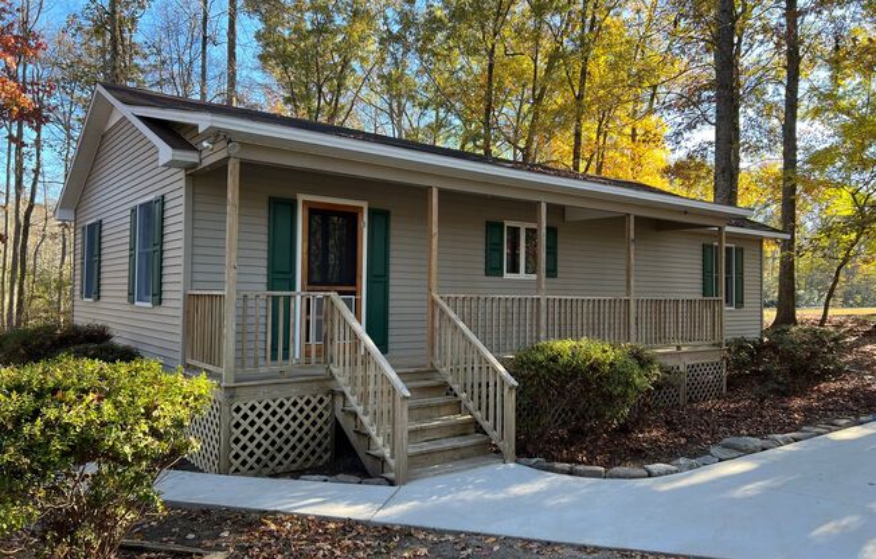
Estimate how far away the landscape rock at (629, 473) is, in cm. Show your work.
Endpoints: (606, 472), (647, 472)
True size ≈ 39.1 cm
Size in the image = 647 - 606 = 41 px
Focal length ≈ 590 px
Depth = focal length · true size / size in the image = 590 · 39.1 / 41 = 562.7 cm
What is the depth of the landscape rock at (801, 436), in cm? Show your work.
Endpoints: (791, 439), (818, 433)
True size ≈ 32.7 cm
Size in the image = √((818 - 791)² + (439 - 433)²) = 28 px
Depth = focal length · true size / size in the image = 590 · 32.7 / 28 = 689.0 cm
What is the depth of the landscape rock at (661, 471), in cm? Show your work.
Endpoints: (646, 471), (677, 466)
True size ≈ 30.4 cm
Size in the image = √((677 - 646)² + (471 - 466)²) = 31 px
Depth = focal length · true size / size in the image = 590 · 30.4 / 31 = 578.6 cm
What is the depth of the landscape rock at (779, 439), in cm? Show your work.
Endpoints: (766, 439), (793, 439)
True size ≈ 31.0 cm
Size in the image = 793 - 766 = 27 px
Depth = focal length · true size / size in the image = 590 · 31.0 / 27 = 677.4 cm
